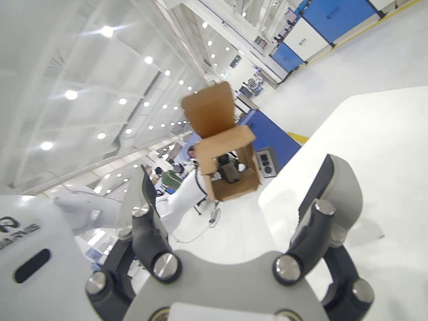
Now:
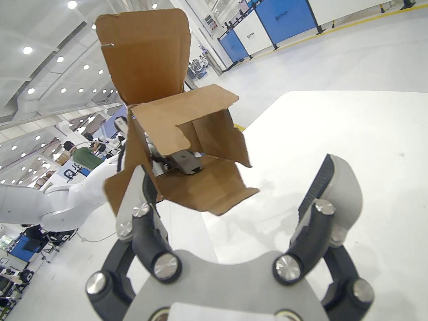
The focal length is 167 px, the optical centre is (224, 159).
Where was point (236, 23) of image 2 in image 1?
[286, 34]
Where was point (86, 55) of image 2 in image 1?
[164, 97]
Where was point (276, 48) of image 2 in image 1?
[333, 46]
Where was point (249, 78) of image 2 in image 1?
[309, 84]
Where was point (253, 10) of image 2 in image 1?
[300, 17]
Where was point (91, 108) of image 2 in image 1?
[171, 138]
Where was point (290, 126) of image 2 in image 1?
[354, 136]
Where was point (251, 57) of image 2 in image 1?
[306, 62]
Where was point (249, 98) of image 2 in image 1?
[309, 106]
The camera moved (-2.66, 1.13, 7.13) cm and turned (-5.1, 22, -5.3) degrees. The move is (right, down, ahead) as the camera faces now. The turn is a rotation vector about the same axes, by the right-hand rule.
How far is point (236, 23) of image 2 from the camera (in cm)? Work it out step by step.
Same point in image 1: (286, 34)
Lens distortion: too large to triangulate
Estimated depth ≈ 461.4 cm
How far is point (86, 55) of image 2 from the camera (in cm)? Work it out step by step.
Same point in image 1: (164, 97)
Lens distortion: too large to triangulate
Estimated depth ≈ 457.9 cm
